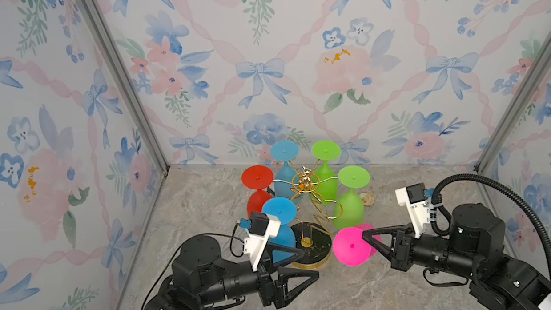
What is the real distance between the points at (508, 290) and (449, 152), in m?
0.857
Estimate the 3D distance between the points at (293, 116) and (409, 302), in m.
0.679
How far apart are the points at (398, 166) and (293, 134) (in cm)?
41.1
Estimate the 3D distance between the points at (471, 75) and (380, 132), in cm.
31.7
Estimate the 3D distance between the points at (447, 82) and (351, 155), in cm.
39.7
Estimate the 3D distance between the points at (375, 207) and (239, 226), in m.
0.682
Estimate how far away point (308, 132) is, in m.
1.158
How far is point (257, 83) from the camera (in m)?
1.013
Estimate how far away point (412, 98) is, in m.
1.060
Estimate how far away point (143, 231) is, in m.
1.116
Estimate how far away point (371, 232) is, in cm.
62.7
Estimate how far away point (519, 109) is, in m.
1.038
